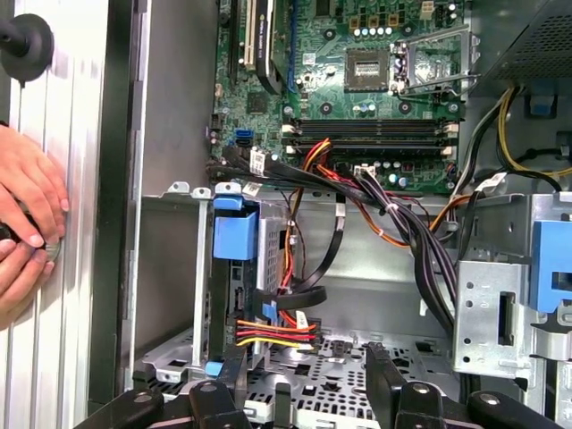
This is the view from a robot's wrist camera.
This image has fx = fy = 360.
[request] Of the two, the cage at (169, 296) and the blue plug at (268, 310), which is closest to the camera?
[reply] the blue plug
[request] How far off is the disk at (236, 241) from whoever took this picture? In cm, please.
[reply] 22.1 centimeters
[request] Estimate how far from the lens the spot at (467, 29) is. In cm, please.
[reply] 30.4 centimeters
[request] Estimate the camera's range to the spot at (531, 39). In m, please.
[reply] 0.229 meters
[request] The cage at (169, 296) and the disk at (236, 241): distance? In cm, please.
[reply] 12.2 centimeters
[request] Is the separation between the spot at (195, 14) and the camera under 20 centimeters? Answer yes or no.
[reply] no
